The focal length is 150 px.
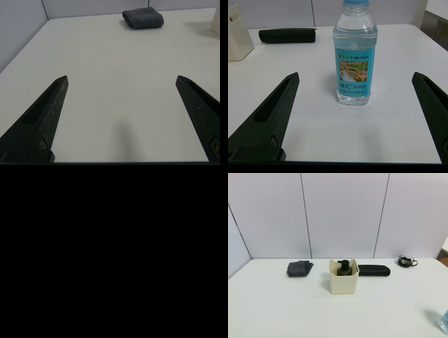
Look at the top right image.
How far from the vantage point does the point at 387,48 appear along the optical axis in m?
0.43

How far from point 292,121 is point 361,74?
0.13 m

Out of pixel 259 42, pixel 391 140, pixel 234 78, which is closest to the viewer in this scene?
pixel 391 140

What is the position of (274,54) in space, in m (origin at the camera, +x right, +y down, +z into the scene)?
(-0.185, -0.082, 0.436)

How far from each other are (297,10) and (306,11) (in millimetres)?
36

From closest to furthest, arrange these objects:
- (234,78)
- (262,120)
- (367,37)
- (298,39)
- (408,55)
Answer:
(262,120) → (367,37) → (234,78) → (408,55) → (298,39)

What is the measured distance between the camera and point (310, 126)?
0.766 feet

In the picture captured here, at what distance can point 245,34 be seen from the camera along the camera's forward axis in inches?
16.86

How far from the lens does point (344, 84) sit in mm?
234

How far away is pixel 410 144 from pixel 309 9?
1.871 ft

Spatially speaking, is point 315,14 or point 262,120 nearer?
point 262,120

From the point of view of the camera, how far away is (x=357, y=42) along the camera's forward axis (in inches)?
7.46

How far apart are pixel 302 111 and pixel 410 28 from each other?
0.52 metres

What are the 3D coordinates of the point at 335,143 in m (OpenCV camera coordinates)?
(-0.004, 0.085, 0.210)

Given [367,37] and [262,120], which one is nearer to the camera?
[262,120]

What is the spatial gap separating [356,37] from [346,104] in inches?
4.65

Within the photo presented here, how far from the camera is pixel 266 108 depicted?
8.4 centimetres

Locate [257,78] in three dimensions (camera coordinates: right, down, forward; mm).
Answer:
(-183, -10, 344)

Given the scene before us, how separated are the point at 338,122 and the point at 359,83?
6.9cm

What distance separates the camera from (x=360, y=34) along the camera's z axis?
184 mm

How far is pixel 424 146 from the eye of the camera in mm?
197

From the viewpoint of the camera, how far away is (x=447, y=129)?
7.3cm
